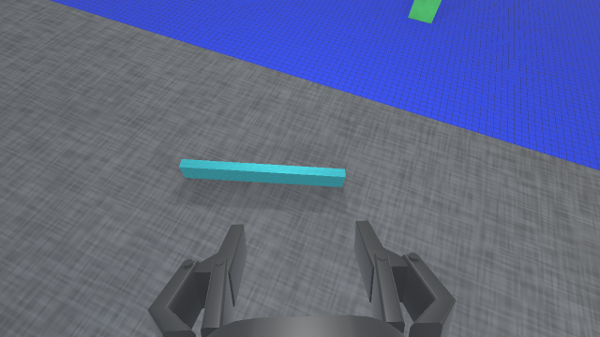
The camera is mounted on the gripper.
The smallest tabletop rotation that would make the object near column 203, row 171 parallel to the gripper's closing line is 4°.
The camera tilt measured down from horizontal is 57°.
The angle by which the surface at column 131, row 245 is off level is 0°.
